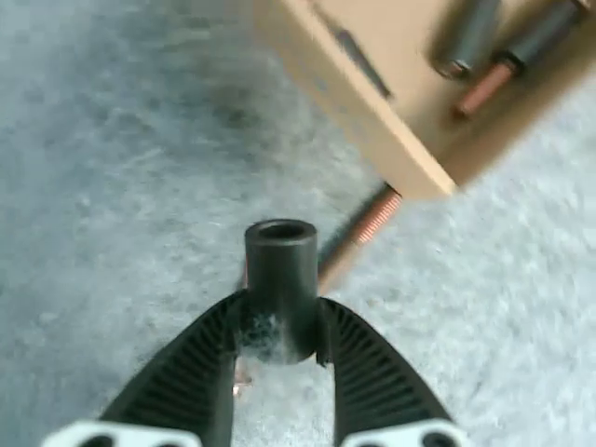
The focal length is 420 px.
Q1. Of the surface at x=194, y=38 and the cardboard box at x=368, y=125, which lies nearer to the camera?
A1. the cardboard box at x=368, y=125

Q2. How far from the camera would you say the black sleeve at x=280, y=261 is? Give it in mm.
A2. roughly 107mm

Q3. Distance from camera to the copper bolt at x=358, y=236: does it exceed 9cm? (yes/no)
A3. yes

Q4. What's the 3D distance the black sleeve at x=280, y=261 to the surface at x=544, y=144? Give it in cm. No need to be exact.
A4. roughly 16cm

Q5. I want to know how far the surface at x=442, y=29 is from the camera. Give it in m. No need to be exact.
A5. roughly 0.19m

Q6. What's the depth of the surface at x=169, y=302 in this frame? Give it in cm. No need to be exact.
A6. roughly 19cm

